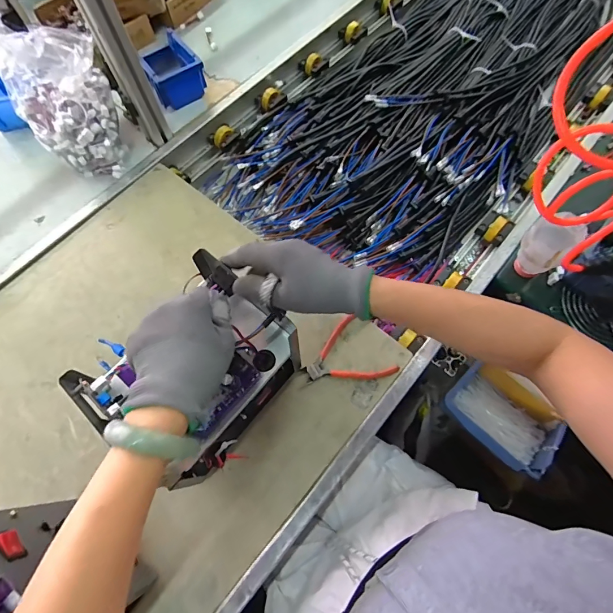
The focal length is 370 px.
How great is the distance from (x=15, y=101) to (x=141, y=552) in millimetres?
719

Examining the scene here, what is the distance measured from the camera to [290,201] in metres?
0.750

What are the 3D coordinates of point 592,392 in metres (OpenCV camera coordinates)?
(0.234, 0.070, 0.305)

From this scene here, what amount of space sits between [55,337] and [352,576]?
1.830 ft

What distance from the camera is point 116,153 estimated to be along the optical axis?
704 mm

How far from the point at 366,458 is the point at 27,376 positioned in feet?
1.824

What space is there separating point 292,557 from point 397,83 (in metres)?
0.965

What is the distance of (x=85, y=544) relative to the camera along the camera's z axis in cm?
23.8

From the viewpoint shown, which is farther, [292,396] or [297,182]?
[297,182]

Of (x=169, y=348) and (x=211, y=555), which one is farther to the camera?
(x=211, y=555)

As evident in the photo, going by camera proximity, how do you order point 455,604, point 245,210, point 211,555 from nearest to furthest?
point 455,604 < point 211,555 < point 245,210

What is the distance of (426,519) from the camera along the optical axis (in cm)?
49.5

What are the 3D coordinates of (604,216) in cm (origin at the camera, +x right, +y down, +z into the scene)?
(34.9, -10.6, 43.8)

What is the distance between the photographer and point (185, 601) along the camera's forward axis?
0.474 m

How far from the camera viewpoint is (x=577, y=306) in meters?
0.582

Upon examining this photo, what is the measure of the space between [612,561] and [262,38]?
104.4 centimetres

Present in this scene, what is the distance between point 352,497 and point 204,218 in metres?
0.533

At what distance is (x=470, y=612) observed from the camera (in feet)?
0.765

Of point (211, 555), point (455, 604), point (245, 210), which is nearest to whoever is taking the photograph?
point (455, 604)

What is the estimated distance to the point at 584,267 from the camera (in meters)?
0.481

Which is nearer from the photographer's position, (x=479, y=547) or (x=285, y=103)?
(x=479, y=547)

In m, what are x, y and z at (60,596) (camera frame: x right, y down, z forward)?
(-0.145, 0.171, 0.221)

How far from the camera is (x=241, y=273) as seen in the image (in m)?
0.427
